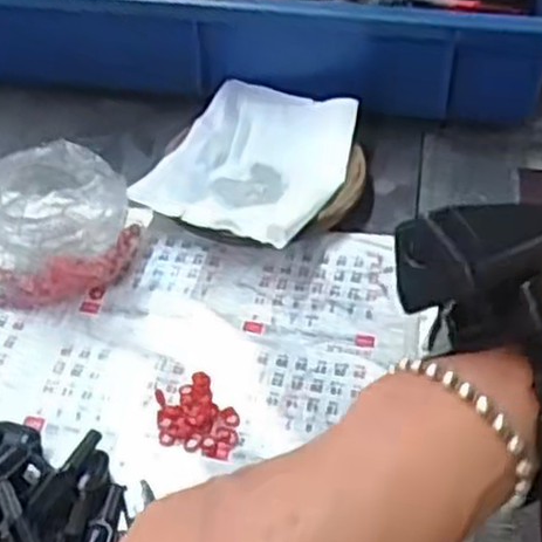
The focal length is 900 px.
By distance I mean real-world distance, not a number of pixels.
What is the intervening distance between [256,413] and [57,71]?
0.955ft

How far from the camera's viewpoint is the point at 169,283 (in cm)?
44.9

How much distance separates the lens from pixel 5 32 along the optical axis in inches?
21.63

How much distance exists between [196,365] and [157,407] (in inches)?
1.11

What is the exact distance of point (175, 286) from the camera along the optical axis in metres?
0.448

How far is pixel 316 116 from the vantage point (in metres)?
0.518

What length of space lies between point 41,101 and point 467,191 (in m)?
0.279

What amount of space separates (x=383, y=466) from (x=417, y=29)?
0.298m

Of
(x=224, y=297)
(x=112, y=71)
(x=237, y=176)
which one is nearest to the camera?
(x=224, y=297)

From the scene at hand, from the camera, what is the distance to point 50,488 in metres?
0.346

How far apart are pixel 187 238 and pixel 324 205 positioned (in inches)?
2.90

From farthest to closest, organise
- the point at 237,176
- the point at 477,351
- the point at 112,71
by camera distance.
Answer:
the point at 112,71 → the point at 237,176 → the point at 477,351

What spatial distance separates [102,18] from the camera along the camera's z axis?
20.55 inches

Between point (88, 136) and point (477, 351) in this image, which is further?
point (88, 136)

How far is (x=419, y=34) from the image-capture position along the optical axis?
485mm

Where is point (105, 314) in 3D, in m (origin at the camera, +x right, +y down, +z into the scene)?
(-0.080, 0.021, 0.437)

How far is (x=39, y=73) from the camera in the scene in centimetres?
57.4

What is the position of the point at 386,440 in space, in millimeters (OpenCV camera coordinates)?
(34, 50, 263)

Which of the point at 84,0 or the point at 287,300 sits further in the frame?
the point at 84,0

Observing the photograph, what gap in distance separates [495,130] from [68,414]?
30.5 centimetres

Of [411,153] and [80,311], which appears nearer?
[80,311]

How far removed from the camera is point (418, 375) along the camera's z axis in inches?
11.15

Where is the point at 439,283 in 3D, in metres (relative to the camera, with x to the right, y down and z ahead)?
(0.053, 0.004, 0.280)
